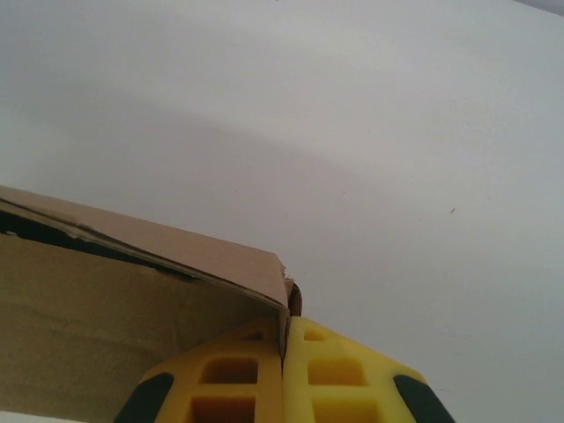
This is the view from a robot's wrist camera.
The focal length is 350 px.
Euclidean point (303, 217)–point (231, 108) (centimeters)	9.2
estimated 3D distance, point (266, 189) to point (546, 129) (centimeters)	26.1
Distance (point (499, 103), point (500, 355)) (centimeters)	21.1
measured depth of point (546, 129) (centimeters)	30.0
point (500, 355) z distance from camera (centimeters)	21.4
viewer distance to point (303, 217) (centimeters)	22.1
